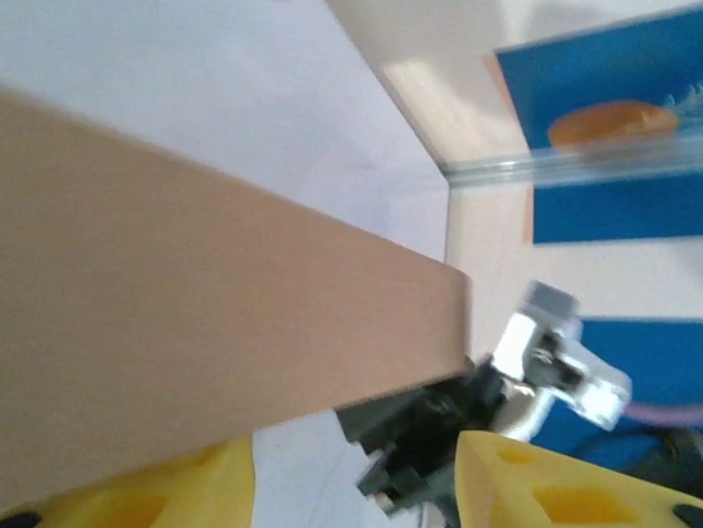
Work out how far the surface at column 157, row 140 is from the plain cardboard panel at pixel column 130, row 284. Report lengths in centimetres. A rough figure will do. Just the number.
26
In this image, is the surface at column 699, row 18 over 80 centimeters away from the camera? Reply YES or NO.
NO.
